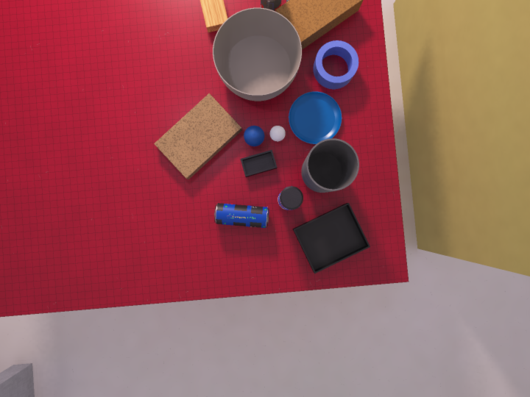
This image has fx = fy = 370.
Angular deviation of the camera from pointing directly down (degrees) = 2
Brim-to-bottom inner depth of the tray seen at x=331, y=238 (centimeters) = 2.5
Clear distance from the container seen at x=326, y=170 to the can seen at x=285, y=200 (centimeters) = 3.1
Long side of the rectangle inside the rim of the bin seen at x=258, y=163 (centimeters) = 7.6
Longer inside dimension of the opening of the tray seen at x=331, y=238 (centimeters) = 14.8
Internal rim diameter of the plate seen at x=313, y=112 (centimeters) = 13.3
